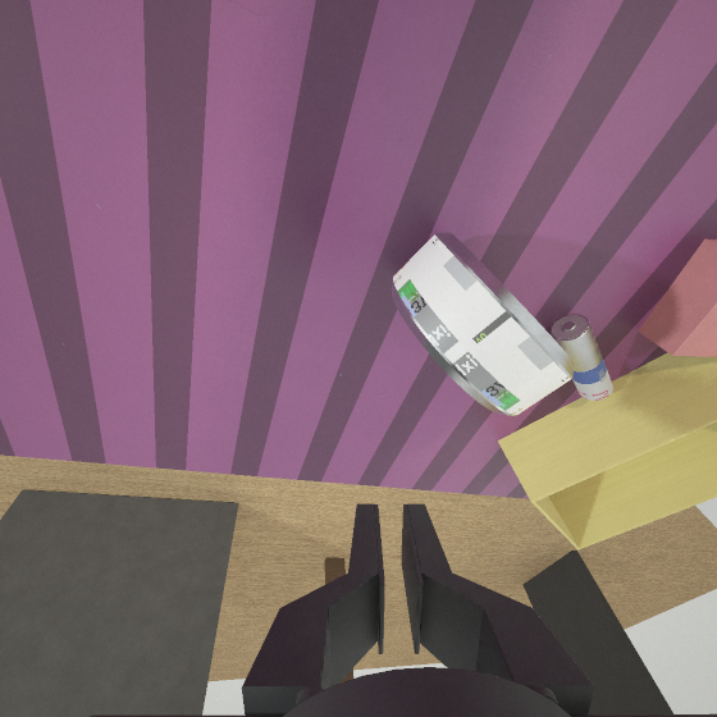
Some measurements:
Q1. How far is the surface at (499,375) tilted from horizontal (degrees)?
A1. 13

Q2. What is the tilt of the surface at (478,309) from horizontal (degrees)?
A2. 46

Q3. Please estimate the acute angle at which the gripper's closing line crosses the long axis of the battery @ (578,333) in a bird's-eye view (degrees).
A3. 52

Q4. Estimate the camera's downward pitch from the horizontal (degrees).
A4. 52

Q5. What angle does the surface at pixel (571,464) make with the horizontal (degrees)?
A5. 90

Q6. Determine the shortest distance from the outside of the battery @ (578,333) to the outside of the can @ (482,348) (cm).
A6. 4

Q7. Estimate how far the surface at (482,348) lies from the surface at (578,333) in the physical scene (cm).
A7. 12

